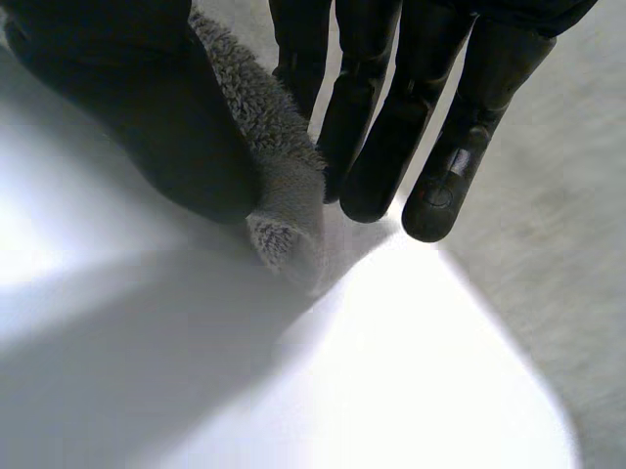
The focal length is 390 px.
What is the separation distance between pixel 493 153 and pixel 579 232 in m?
0.146

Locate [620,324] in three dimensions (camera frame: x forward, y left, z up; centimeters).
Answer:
(48.2, -39.3, -11.8)

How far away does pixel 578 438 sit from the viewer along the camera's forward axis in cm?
52.6

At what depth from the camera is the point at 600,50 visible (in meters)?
0.446

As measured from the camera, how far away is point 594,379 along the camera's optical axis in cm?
50.6

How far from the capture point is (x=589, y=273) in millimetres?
489

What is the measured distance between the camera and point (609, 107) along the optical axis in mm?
451

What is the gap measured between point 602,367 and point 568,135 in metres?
0.306

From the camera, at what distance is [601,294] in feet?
1.596

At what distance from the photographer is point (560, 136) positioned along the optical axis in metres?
0.479

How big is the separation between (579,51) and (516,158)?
138mm

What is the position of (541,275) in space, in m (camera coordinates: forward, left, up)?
(0.516, -0.313, -0.059)

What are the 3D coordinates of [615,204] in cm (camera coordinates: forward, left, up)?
(46.4, -37.2, 3.2)

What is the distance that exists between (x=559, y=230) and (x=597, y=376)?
201mm

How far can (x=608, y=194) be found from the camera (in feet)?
1.527

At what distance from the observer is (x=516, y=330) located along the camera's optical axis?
54.2 cm

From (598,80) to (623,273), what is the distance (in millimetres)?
236

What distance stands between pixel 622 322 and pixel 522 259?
5.33 inches
